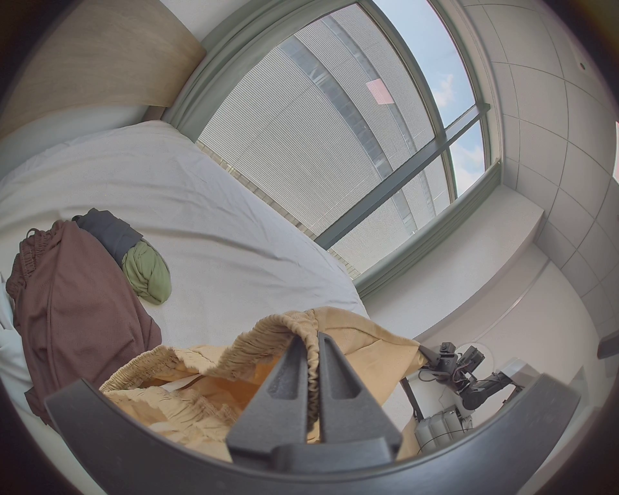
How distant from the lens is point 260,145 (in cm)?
101.3

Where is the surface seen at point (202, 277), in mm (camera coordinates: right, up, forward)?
(-276, -79, 390)

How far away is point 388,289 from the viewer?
6.627 ft

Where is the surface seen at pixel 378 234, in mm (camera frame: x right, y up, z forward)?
(742, 142, 1678)

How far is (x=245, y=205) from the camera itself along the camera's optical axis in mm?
864

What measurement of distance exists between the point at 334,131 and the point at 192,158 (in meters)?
0.959

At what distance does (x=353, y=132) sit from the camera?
109.8cm

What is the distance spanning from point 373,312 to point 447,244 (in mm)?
1297

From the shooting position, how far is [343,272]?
1.578m

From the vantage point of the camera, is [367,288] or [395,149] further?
[367,288]

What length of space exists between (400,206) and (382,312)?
4.256ft

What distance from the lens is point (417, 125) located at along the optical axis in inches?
44.30

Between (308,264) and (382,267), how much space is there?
117.6 centimetres

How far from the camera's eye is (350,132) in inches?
43.24

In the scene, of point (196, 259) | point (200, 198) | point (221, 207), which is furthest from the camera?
point (221, 207)

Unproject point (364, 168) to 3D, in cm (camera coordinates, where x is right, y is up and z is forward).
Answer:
(48.4, 67.7, 131.5)

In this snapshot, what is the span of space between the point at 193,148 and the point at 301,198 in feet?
2.834

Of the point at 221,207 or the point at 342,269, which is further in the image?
the point at 342,269

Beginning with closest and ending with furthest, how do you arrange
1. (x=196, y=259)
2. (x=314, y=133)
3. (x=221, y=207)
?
1. (x=196, y=259)
2. (x=221, y=207)
3. (x=314, y=133)

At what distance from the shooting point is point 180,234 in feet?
1.324

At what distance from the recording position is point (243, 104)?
817 mm

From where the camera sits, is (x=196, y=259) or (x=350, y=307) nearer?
(x=196, y=259)

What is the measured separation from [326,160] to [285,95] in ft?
1.812
